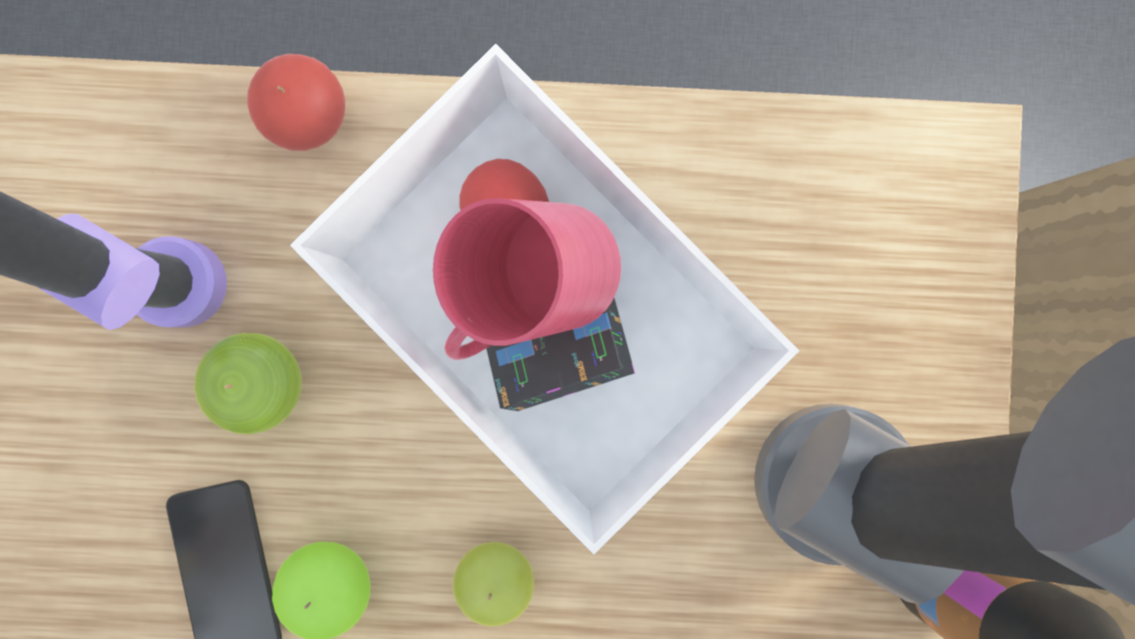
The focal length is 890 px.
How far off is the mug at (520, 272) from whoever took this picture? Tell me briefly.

65.3cm from the camera.

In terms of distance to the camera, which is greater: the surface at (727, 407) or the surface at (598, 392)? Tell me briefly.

Probably the surface at (598, 392).

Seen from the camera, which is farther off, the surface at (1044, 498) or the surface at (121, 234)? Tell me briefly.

The surface at (121, 234) is more distant.

